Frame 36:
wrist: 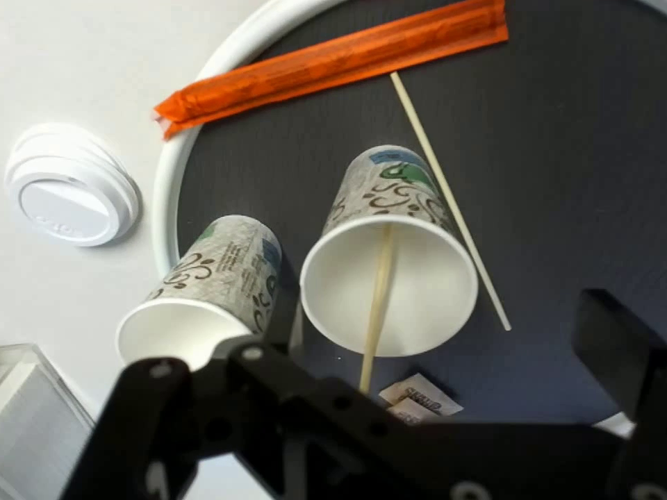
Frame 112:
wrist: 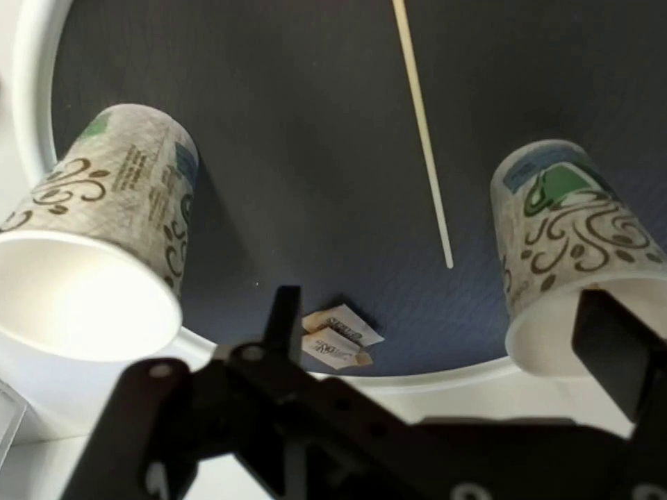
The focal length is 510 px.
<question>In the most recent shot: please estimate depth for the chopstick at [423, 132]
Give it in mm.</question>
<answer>Close to 290 mm.</answer>
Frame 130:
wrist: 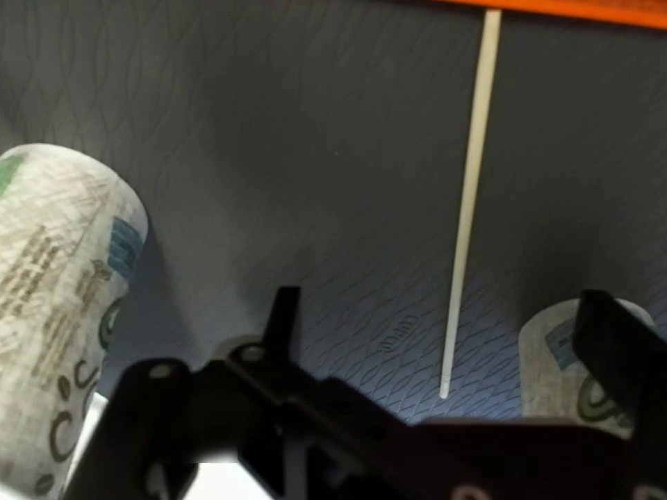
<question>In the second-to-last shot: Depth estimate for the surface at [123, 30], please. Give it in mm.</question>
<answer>Maybe 249 mm.</answer>
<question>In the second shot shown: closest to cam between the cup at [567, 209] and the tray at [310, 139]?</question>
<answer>The cup, it seems.</answer>
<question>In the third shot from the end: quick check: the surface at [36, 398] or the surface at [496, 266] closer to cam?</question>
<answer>It's the surface at [496, 266].</answer>
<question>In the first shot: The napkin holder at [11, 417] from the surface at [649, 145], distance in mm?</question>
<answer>About 557 mm, straight-line.</answer>
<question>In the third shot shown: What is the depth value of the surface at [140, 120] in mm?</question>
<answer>About 179 mm.</answer>
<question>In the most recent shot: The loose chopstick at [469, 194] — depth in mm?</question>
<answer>It's roughly 189 mm from the lens.</answer>
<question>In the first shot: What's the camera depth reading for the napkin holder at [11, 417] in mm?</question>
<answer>Around 469 mm.</answer>
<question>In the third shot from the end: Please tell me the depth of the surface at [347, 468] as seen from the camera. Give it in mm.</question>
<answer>It's roughly 82 mm from the lens.</answer>
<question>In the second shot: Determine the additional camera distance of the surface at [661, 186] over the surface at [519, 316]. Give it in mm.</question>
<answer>Estimated 94 mm.</answer>
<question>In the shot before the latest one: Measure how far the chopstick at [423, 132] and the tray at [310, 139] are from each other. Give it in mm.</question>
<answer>I get 65 mm.</answer>
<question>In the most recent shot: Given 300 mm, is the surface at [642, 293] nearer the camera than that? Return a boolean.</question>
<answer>true</answer>
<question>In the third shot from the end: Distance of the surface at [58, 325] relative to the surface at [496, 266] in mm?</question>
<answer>Close to 400 mm.</answer>
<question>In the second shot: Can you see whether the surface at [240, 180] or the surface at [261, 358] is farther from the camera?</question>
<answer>It's the surface at [240, 180].</answer>
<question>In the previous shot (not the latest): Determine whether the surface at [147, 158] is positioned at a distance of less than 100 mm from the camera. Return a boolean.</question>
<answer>false</answer>
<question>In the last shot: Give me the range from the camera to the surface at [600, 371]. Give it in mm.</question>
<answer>It's roughly 143 mm from the lens.</answer>
